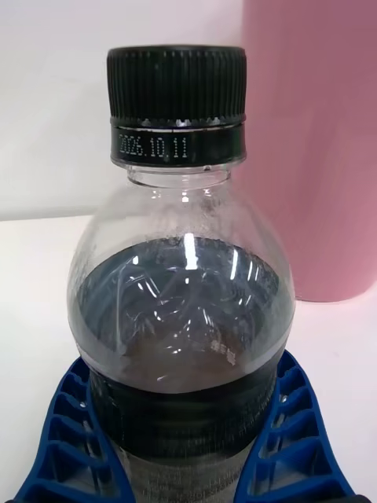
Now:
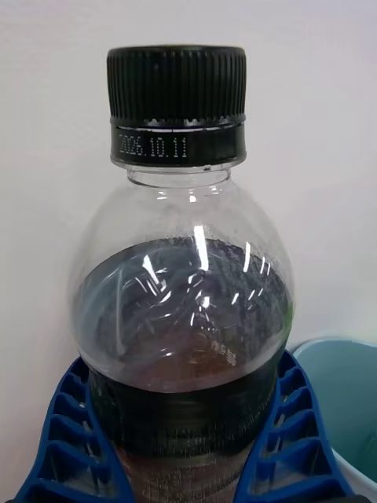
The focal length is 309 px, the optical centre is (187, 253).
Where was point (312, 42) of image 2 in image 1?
out of view
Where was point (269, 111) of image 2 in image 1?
out of view
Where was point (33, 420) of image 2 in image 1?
[223, 6]
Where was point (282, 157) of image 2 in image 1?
out of view
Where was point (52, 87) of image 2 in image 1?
out of view
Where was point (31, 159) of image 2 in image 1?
out of view
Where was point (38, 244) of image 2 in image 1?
out of view
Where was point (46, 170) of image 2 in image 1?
out of view
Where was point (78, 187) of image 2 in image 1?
out of view
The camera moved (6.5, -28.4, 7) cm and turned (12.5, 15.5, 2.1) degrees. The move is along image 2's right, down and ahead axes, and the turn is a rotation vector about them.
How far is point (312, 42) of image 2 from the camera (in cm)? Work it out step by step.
Same point in image 1: out of view, so can't triangulate
Depth by eye ≈ 19.4 cm
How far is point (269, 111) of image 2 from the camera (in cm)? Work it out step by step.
Same point in image 1: out of view, so can't triangulate
Depth by eye ≈ 20.3 cm
